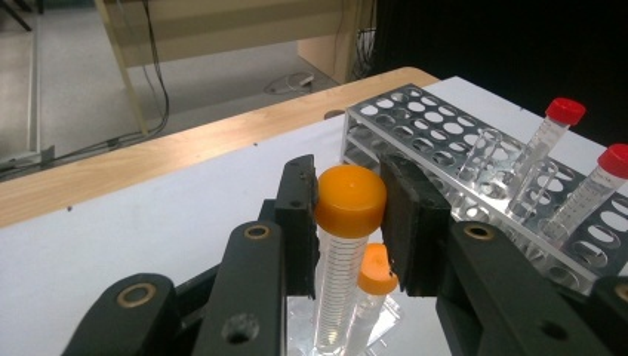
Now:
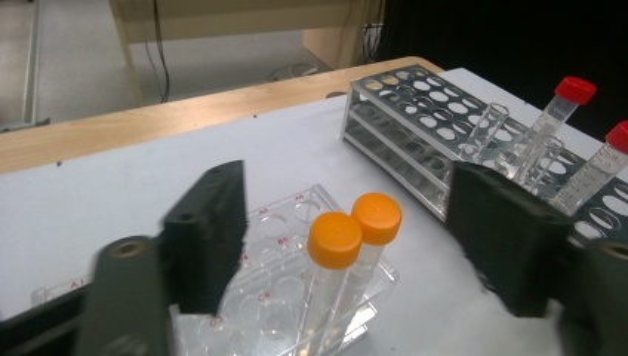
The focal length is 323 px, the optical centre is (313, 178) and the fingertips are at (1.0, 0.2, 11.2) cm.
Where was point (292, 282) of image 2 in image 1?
[303, 326]
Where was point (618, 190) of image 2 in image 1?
[617, 204]
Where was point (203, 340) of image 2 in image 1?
out of view
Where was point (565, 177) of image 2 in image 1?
[562, 195]
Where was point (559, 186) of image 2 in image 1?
[557, 205]
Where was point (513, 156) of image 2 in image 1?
[510, 176]
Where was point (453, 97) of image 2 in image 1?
[448, 116]
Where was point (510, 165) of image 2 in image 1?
[507, 185]
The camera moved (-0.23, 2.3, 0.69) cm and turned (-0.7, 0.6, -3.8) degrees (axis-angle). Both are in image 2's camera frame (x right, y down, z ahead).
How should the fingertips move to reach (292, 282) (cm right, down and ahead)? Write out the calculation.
Match in image 1: (303, 326)
Lens distortion: small
With the camera's turn undone = (303, 326) rotated by (0.7, -0.6, 3.8) degrees = (290, 320)
Parallax in y = 320 - 282 = 38 px
Pixels from centre = 320 - 178 = 142 px
Depth = (focal length * move down - pixels from centre * move ahead) / parallax = (323 * 2.3 - 142 * 0.69) / 38 = (742.9 - 97.98) / 38 = 644.92 / 38 = 17.0 cm
Right of the camera = (x - centre x) * depth / focal length = (292 - 313) * 17.0 / 323 = -1.1 cm
Down from the camera = (y - centre y) * depth / focal length = (282 - 178) * 17.0 / 323 = 5.5 cm
From the fingertips = (right, down, depth) - fingertips = (-1.1, 5.5, 17.0) - (1.0, 0.2, 11.2) = (-2.1, 5.3, 5.8) cm
Would the fingertips close on that exact spot? no
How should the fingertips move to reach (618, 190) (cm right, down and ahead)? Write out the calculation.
Match in image 1: (617, 204)
Lens distortion: small
With the camera's turn undone = (617, 204) rotated by (0.7, -0.6, 3.8) degrees = (608, 220)
Parallax in y = 220 - 190 = 30 px
Pixels from centre = 220 - 178 = 42 px
Depth = (focal length * move down - pixels from centre * move ahead) / parallax = (323 * 2.3 - 42 * 0.69) / 30 = (742.9 - 28.98) / 30 = 713.92 / 30 = 23.8 cm
Right of the camera: about 22.7 cm
Down from the camera: about 0.9 cm
From the fingertips = (right, down, depth) - fingertips = (22.7, 0.9, 23.8) - (1.0, 0.2, 11.2) = (21.7, 0.7, 12.6) cm
Would the fingertips close on that exact spot? no
